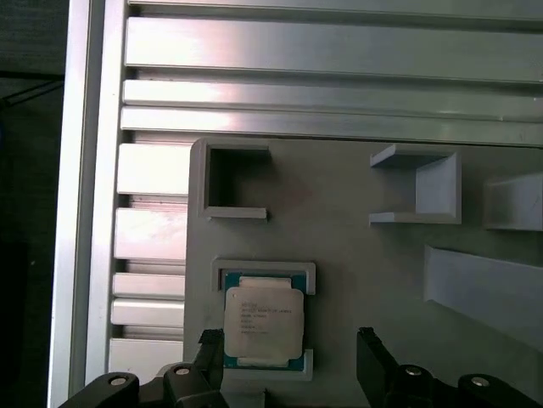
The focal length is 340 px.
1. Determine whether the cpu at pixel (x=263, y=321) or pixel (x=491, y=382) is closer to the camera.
Pixel (x=491, y=382)
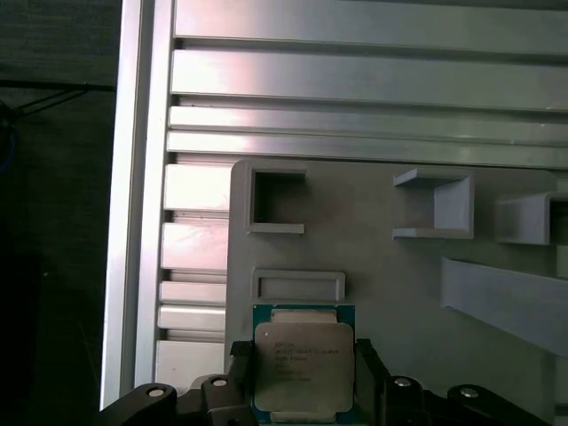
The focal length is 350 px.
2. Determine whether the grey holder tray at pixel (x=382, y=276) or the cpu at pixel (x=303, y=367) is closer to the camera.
The cpu
